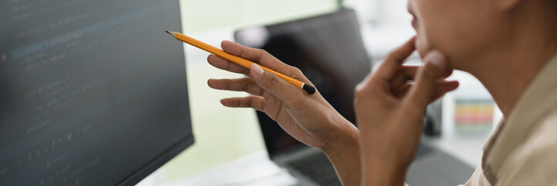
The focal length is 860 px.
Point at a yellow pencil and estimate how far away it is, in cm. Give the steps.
Pixel: (237, 59)
Edges: (166, 31), (314, 90)
Apparent span = sqrt((314 - 166)^2 + (90 - 31)^2) = 159 px
True span: about 17.0 cm
Depth = focal length * true span / apparent span = 860 * 17.0 / 159 = 91.9 cm
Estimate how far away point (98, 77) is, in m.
0.865
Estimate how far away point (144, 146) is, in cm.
95.1
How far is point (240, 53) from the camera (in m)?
0.935
